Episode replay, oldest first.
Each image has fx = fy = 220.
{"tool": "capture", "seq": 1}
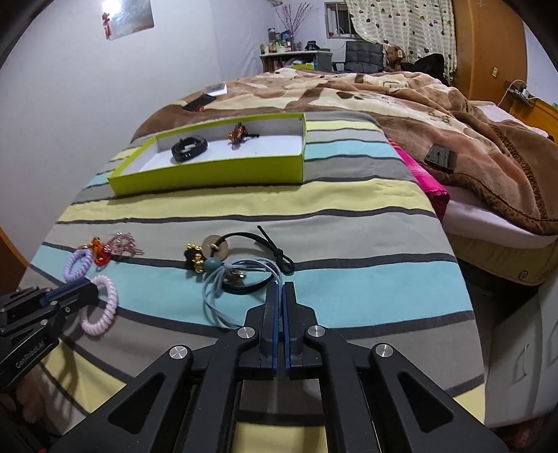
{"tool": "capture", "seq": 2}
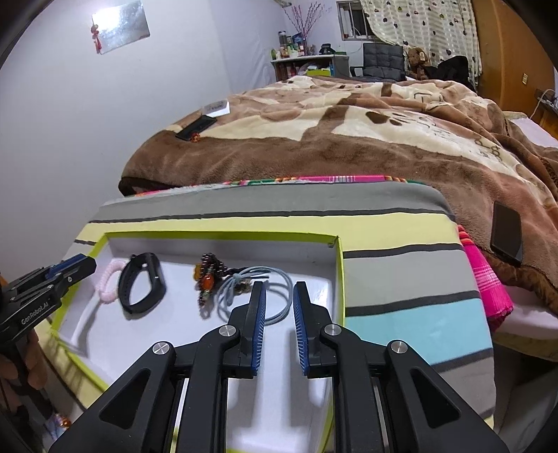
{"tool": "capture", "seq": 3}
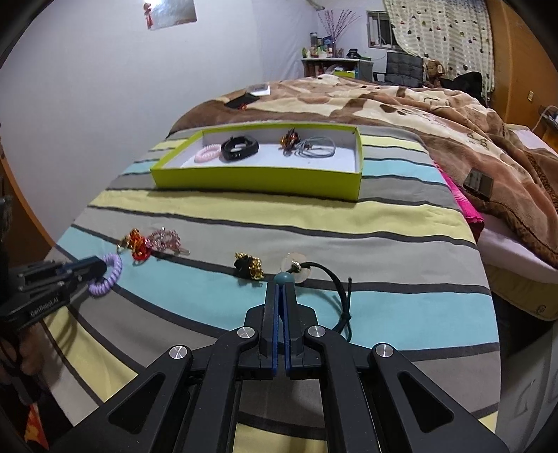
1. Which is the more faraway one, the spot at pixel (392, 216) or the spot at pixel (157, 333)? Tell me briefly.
That's the spot at pixel (392, 216).
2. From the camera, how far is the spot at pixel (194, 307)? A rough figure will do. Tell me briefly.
The camera is 6 inches from the spot at pixel (194, 307).
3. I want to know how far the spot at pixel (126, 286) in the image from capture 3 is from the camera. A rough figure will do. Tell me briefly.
It's about 6 inches away.
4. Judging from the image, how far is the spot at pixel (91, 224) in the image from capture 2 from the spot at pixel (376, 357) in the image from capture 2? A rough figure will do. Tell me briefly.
I get 19 inches.
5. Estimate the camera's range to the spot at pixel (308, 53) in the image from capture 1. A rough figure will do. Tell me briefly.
Roughly 71 inches from the viewpoint.
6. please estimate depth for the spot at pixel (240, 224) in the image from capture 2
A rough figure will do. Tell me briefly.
9 inches from the camera.
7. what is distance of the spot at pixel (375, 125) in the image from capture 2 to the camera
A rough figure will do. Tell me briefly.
20 inches, roughly.
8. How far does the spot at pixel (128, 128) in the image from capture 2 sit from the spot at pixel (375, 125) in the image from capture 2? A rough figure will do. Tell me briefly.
I get 57 inches.
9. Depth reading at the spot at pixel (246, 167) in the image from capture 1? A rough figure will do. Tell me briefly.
Somewhere near 8 inches.
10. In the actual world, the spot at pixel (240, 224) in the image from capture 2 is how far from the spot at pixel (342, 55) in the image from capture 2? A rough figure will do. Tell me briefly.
It's about 95 inches.
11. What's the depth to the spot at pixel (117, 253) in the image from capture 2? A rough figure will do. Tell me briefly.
Close to 9 inches.
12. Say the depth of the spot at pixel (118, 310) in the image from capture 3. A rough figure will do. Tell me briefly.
Approximately 6 inches.
